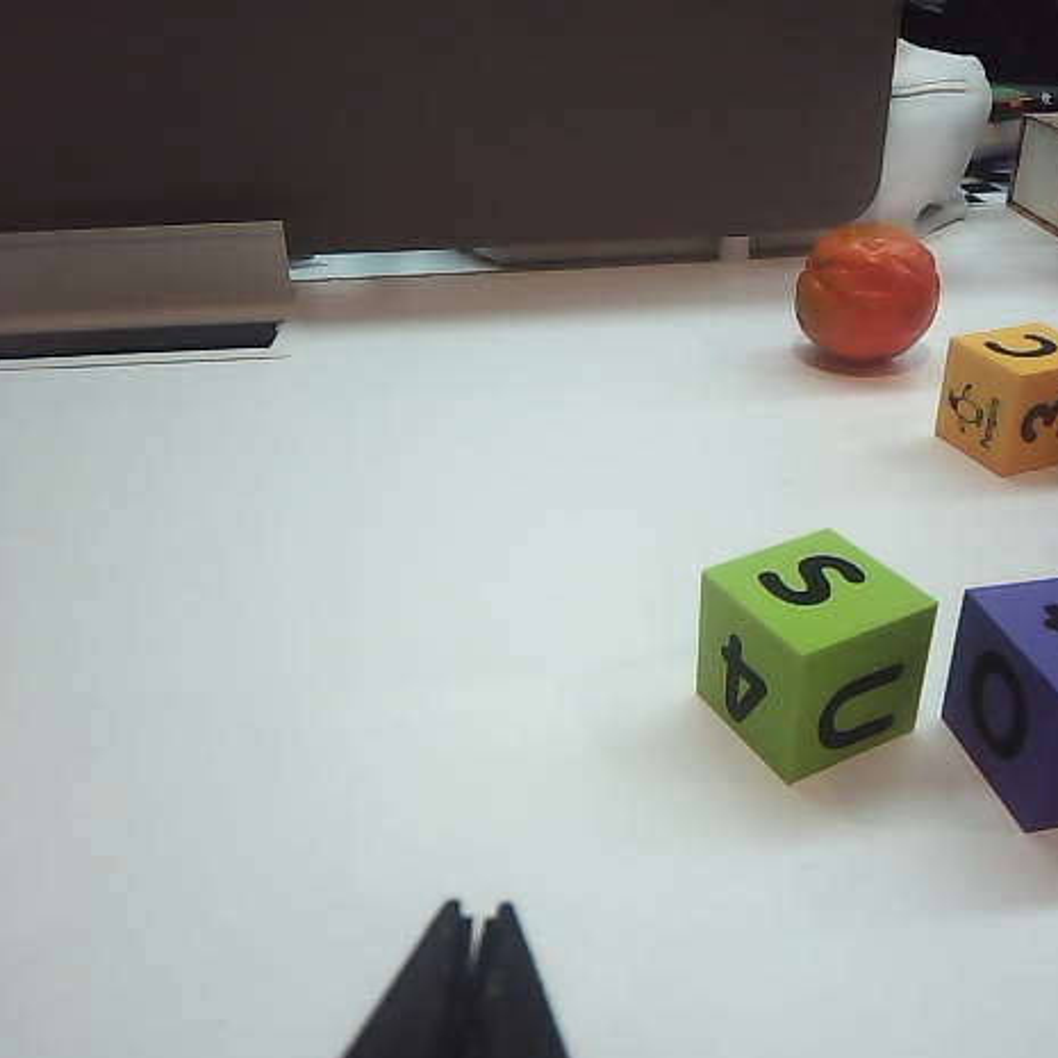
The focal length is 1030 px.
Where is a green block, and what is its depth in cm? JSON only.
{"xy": [815, 651], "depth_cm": 28.7}
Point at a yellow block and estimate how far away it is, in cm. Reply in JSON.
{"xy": [1020, 399], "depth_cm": 45.4}
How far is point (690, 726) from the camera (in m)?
0.335
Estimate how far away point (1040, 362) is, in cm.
45.6
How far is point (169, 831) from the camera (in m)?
0.303
